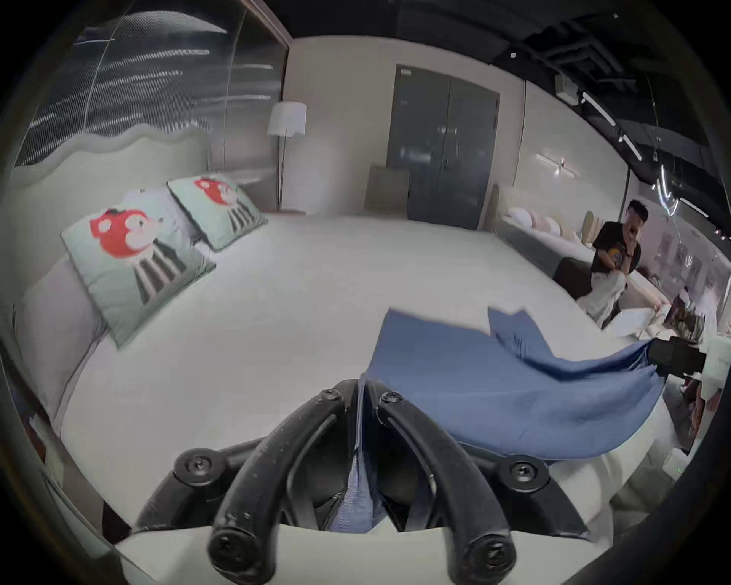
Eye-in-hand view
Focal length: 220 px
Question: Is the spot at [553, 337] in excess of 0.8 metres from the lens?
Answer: Nope.

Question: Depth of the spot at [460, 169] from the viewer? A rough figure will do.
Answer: 2.38 metres.

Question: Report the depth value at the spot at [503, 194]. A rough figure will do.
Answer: 2.33 metres.

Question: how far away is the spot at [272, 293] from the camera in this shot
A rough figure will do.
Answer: 0.52 metres.

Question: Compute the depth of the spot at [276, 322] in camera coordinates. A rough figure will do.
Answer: 0.43 metres.

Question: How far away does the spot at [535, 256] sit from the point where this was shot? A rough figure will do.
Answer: 1.77 metres.

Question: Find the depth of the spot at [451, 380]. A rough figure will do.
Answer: 0.32 metres.

